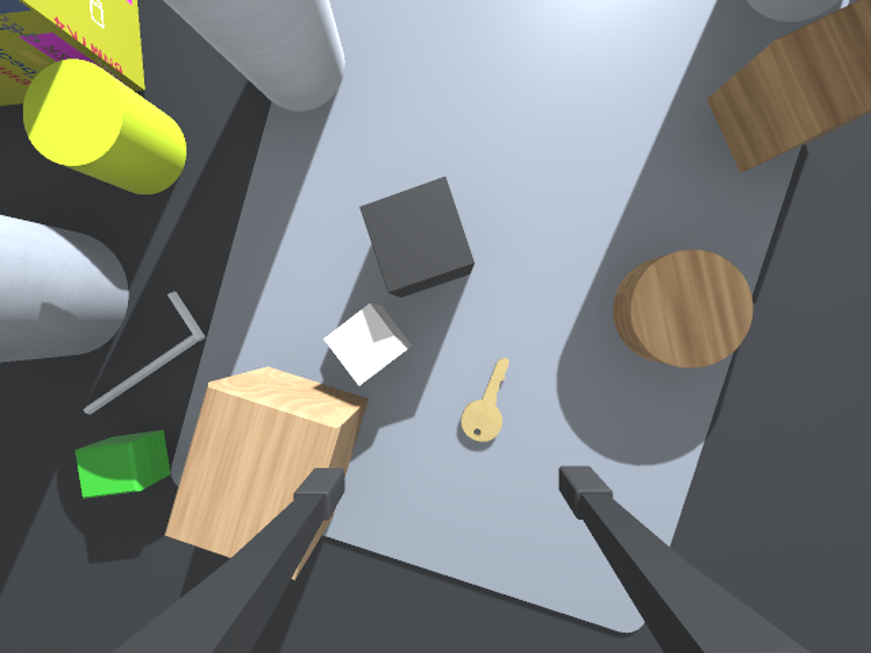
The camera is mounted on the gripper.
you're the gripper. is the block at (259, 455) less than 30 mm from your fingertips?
No
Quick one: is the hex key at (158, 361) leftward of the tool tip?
Yes
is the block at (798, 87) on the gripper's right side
Yes
